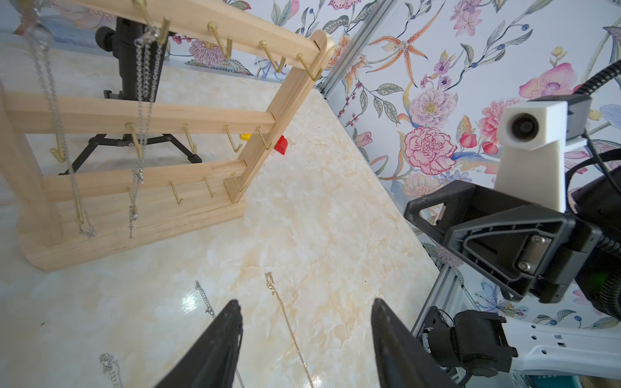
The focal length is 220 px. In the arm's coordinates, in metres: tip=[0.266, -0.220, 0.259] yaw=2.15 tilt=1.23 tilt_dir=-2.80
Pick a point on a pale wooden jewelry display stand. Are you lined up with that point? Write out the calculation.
Pale wooden jewelry display stand: at (55, 248)
Where the gripper would land if lowered vertically: (194, 355)
Offset right in the image ≈ -0.166 m
Offset up in the image ≈ 0.080 m
Image right, in the arm's axes = (cos(yaw), sin(yaw)) = (cos(2.15), sin(2.15)) = (-0.547, 0.837)
Image up, in the arm's axes = (-sin(yaw), cos(yaw)) = (-0.837, -0.547)
Move = offset right × image right + offset up × image up = -0.166 × (-0.547, 0.837) + 0.080 × (-0.837, -0.547) = (0.024, -0.183) m
New position = tip + move = (0.266, -0.220) + (0.024, -0.183) = (0.290, -0.403) m
Distance to move = √(0.024² + (-0.183)²) = 0.185 m
Lined up (within 0.02 m)? 0.185 ≥ 0.02, so no
